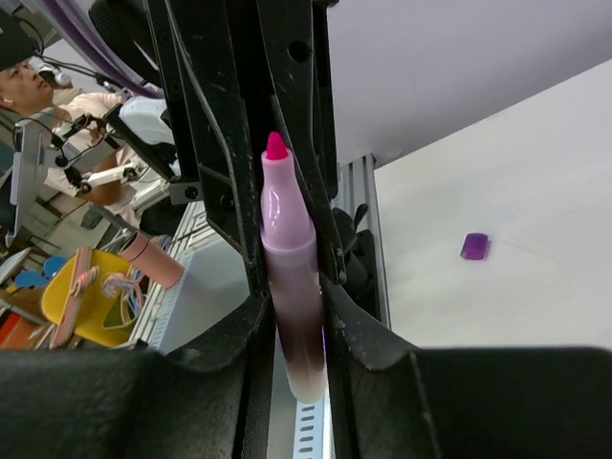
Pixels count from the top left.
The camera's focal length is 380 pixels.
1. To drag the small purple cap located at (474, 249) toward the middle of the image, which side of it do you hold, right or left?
left
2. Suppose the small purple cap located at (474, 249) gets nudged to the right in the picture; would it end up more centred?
no
